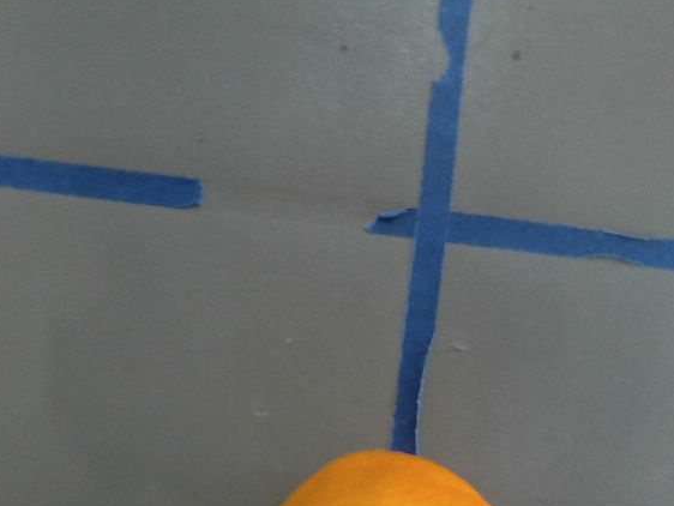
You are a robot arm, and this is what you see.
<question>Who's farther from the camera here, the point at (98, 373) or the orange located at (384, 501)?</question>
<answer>The point at (98, 373)</answer>
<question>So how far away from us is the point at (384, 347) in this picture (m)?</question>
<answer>0.171 metres</answer>
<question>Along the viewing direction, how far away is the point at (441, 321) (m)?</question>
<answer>0.172 metres</answer>
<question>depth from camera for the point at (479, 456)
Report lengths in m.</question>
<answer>0.170 metres</answer>
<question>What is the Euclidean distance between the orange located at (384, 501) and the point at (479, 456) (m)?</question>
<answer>0.048 metres</answer>
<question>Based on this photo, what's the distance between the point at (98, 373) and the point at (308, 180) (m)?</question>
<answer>0.087 metres</answer>
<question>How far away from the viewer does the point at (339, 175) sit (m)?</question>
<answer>0.173 metres</answer>
